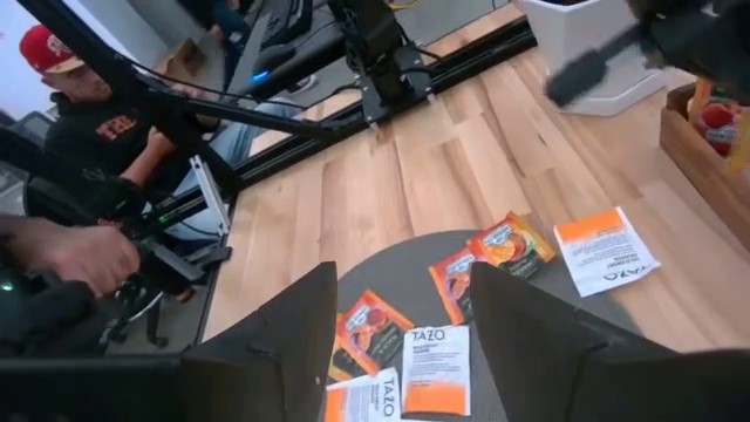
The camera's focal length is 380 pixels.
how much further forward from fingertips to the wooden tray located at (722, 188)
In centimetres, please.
I'd say 19.0 centimetres.
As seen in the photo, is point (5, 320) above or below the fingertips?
In the photo, point (5, 320) is below the fingertips.
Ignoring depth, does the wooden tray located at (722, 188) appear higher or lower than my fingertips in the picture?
In the picture, the wooden tray located at (722, 188) appears higher than the fingertips.
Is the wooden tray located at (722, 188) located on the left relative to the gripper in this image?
no
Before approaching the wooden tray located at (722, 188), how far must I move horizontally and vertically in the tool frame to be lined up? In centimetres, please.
The gripper should go 26.6 centimetres to the right and 3.0 centimetres down.
